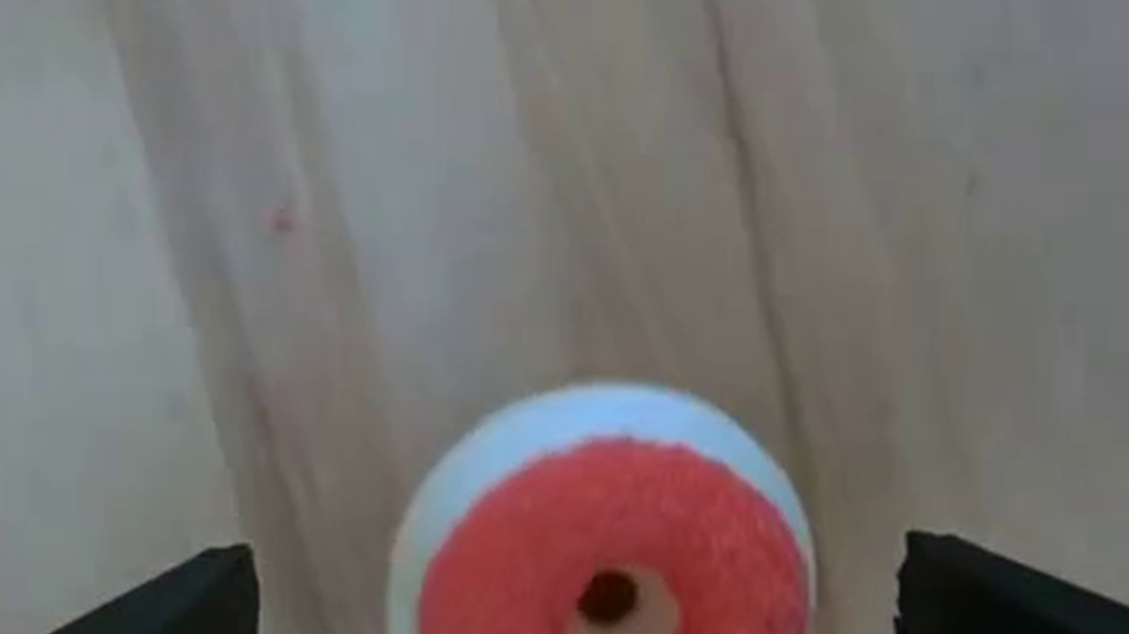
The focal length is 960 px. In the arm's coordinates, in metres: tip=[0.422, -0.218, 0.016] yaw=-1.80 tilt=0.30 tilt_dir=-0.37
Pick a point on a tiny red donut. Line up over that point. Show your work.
Tiny red donut: at (623, 502)
Spot straight below the gripper: (570, 561)
Offset right in the image ≈ 0.005 m
Offset up in the image ≈ 0.007 m
Image right, in the arm's axes = (cos(yaw), sin(yaw)) = (cos(-1.80), sin(-1.80)) = (-0.227, -0.974)
Image up, in the arm's axes = (-sin(yaw), cos(yaw)) = (0.974, -0.227)
Move = offset right × image right + offset up × image up = 0.005 × (-0.227, -0.974) + 0.007 × (0.974, -0.227) = (0.006, -0.006) m
New position = tip + move = (0.422, -0.218) + (0.006, -0.006) = (0.428, -0.224) m
Distance to move = √(0.006² + (-0.006)²) = 0.008 m
Lined up already (within 0.02 m)? 0.008 < 0.02, so yes
